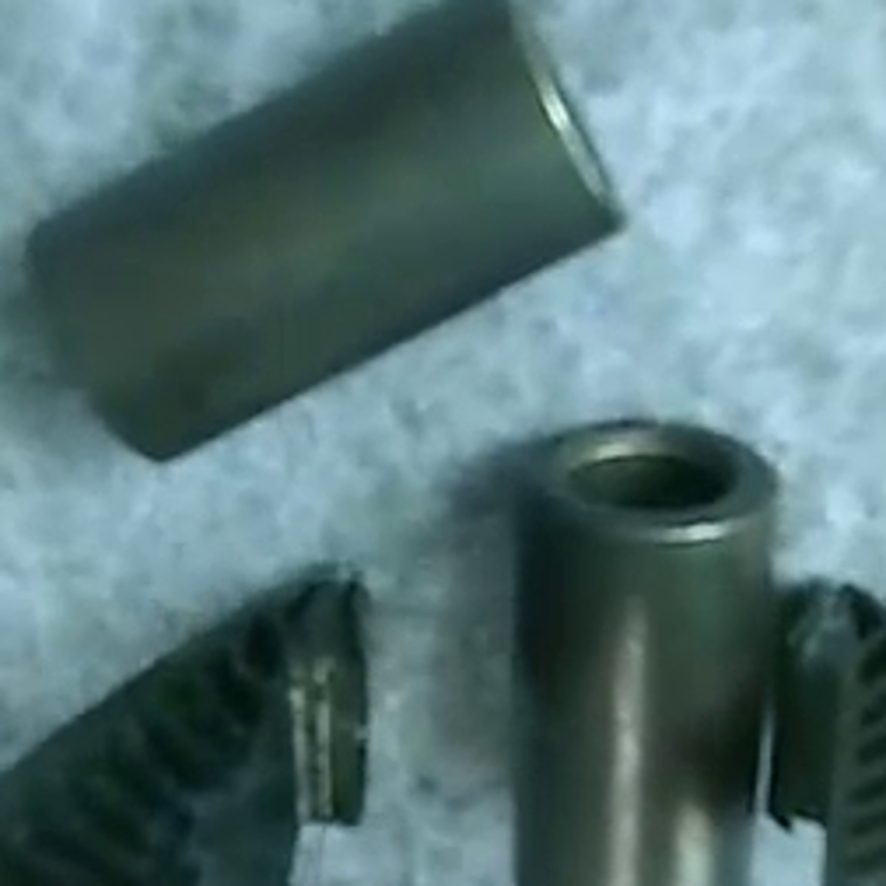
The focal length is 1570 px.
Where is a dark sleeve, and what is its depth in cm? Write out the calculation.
Location: (646, 691)
Edge pixels: (516, 685), (768, 690)
Size in pixels = √((768 − 516)² + (690 − 685)²) = 252 px
Real size ≈ 1.7 cm
Depth = focal length × real size / size in pixels = 1570 × 1.7 / 252 = 10.6 cm
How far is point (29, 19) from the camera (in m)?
0.102
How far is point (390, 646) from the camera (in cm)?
11.9
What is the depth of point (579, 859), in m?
0.110
